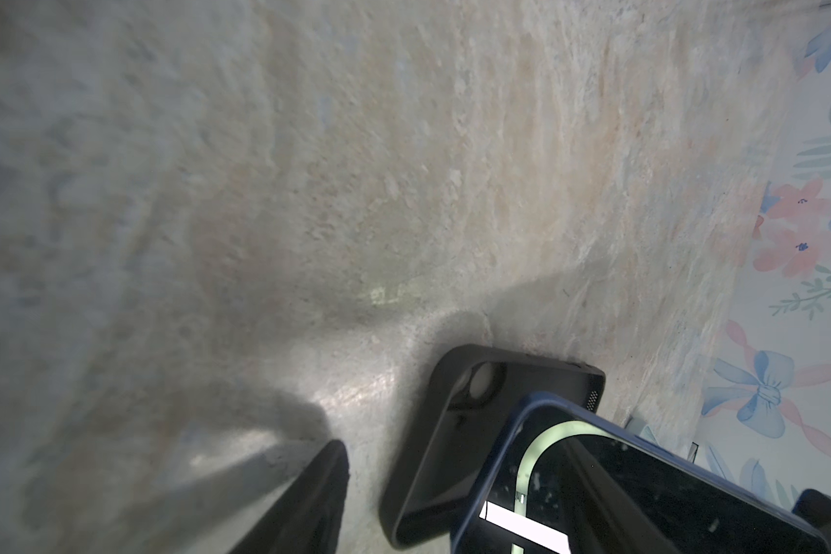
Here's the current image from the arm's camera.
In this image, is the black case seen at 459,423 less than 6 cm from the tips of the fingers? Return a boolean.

True

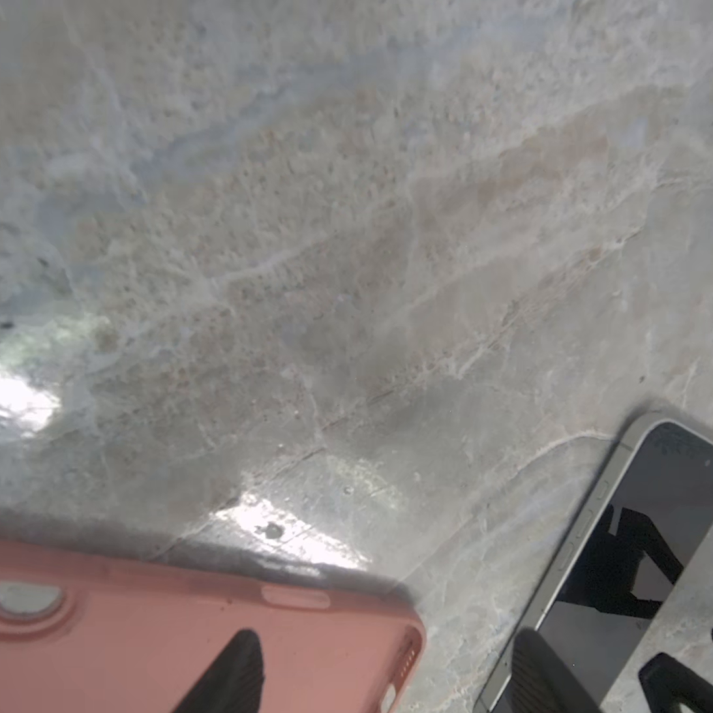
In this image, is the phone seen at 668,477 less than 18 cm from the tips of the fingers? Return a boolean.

True

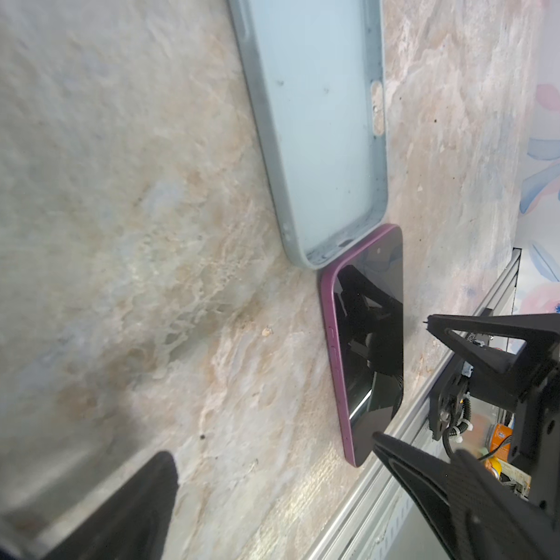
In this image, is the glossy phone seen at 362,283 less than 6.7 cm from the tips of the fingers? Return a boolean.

False

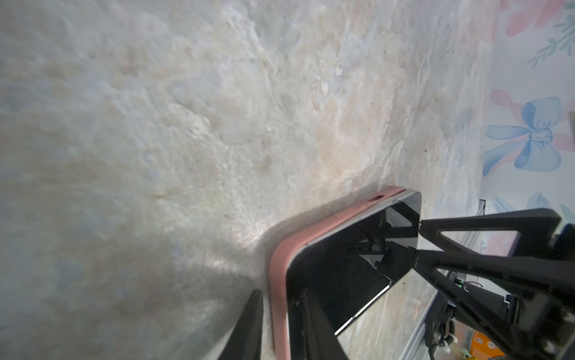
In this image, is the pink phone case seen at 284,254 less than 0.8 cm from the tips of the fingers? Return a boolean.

False

